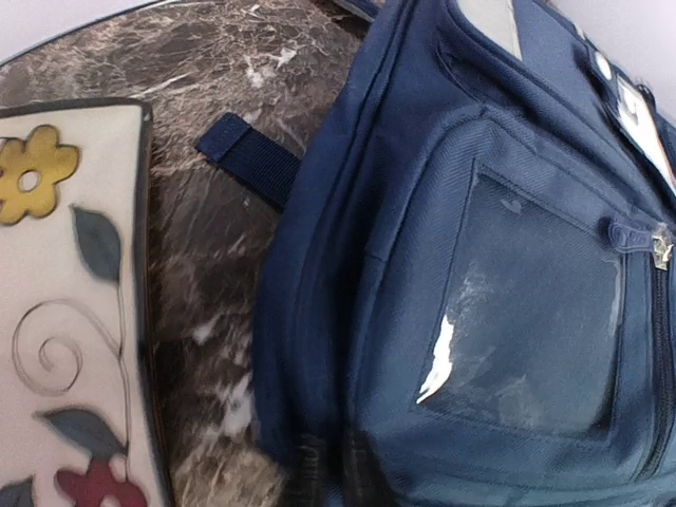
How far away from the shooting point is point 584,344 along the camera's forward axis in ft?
0.443

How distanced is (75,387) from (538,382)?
0.595 ft

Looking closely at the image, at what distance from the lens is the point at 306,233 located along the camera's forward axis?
109 mm

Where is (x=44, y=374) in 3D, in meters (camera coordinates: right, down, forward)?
(-0.108, 0.046, 0.103)

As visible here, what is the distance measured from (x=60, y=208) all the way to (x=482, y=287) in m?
0.169

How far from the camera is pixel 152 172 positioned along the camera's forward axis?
0.151 meters

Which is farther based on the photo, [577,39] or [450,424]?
[577,39]

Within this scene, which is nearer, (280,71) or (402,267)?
(402,267)

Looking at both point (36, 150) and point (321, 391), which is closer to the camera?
point (321, 391)

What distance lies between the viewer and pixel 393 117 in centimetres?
11.5

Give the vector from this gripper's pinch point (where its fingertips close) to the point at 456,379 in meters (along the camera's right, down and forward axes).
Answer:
(0.041, -0.011, 0.022)

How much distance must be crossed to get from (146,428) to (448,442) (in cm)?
10.6

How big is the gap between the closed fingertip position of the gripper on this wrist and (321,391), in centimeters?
1.7

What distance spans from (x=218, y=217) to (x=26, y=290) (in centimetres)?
9.0

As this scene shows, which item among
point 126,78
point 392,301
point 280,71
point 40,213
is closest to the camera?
point 392,301

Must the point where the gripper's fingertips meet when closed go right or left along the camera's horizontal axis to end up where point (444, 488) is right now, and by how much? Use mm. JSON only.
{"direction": "right", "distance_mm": 39}

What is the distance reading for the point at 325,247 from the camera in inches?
4.24

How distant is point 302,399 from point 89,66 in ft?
0.687

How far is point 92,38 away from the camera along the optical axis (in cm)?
16.5

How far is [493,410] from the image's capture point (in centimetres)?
11.8

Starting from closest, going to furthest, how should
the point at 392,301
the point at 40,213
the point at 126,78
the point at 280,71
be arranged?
the point at 392,301 < the point at 40,213 < the point at 126,78 < the point at 280,71

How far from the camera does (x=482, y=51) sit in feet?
0.395

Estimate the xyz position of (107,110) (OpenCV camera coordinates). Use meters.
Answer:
(-0.102, -0.067, 0.137)

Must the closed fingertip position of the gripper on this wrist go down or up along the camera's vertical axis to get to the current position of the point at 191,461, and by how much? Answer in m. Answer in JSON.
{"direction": "down", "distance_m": 0.027}

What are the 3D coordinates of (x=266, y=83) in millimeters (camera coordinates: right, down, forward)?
(-35, -95, 185)

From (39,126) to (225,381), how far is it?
0.483 ft

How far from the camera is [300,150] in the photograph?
0.176m
